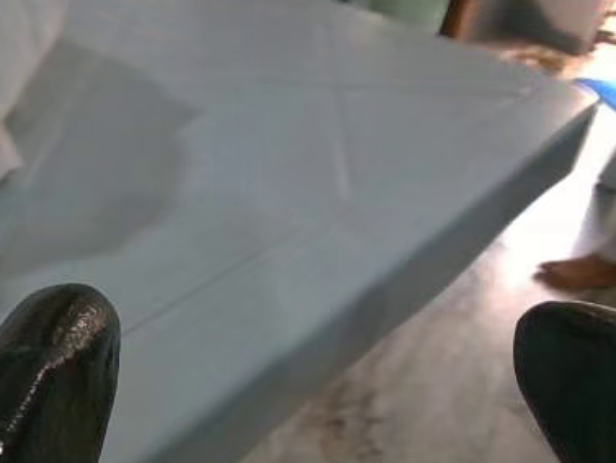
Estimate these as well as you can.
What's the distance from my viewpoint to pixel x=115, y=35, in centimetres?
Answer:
36.0 cm
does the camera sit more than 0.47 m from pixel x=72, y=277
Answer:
No
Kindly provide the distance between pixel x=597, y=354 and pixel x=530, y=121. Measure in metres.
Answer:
0.289 m
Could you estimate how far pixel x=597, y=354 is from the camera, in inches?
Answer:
3.4 in
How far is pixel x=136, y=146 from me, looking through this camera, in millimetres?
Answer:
264 mm
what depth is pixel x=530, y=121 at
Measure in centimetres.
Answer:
35.5 cm
